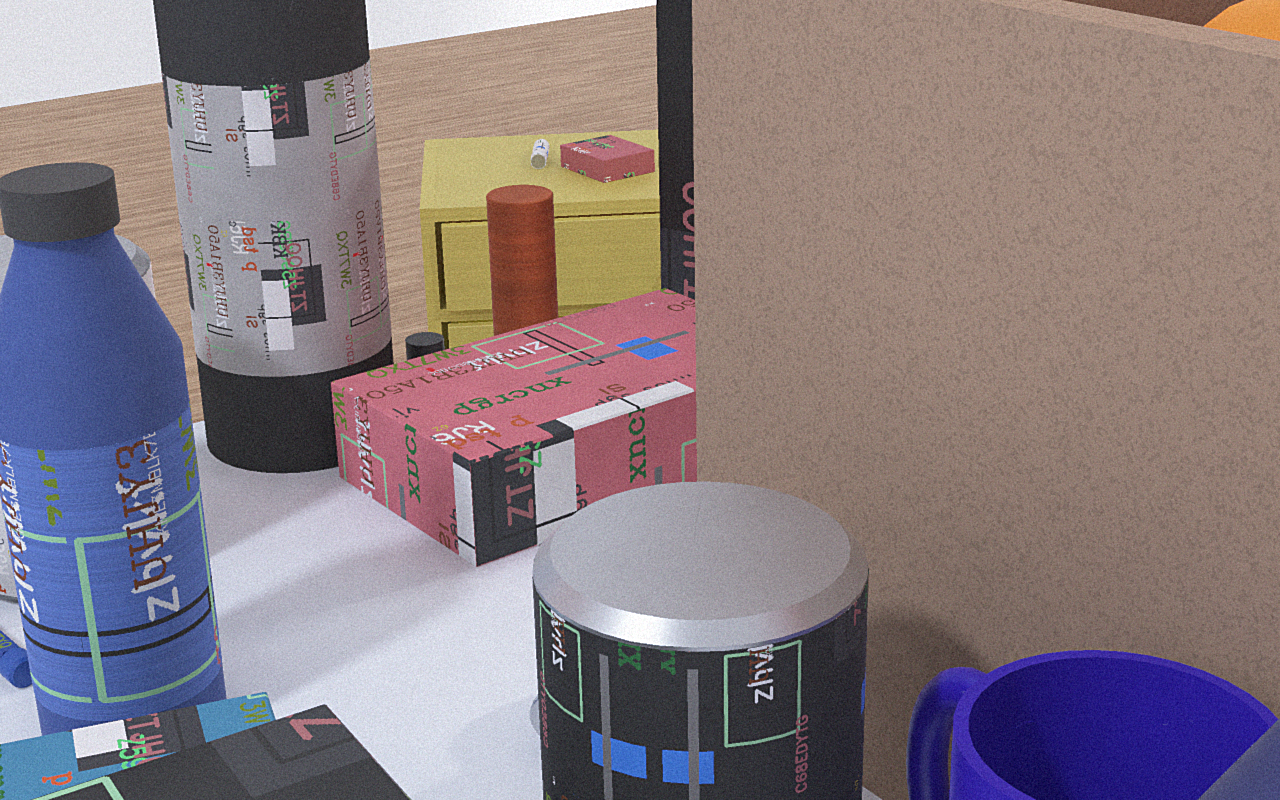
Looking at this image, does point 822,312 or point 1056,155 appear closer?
point 1056,155

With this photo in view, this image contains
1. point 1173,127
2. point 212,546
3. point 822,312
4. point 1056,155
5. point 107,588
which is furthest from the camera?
point 212,546

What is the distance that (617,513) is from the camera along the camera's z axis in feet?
1.390

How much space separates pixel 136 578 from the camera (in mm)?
510

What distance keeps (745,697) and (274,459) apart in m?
0.366

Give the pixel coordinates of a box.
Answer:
(526, 424)

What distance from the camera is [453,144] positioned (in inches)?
86.94

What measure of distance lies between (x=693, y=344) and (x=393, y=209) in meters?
3.330

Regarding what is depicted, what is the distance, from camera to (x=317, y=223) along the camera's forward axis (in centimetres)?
67.7

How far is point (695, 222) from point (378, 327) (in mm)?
233

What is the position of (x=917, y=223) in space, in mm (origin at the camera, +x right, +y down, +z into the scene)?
(66, -42, 438)

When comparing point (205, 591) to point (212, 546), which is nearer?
point (205, 591)

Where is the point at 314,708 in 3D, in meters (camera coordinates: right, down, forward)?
(-0.071, 0.068, 0.406)

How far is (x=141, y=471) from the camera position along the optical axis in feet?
1.643

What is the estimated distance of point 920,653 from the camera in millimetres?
477

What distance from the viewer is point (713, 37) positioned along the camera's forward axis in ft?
1.591

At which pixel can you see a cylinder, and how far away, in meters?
(522,256), 0.774 meters

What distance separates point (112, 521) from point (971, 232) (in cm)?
24.2

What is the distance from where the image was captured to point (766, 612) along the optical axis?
380mm
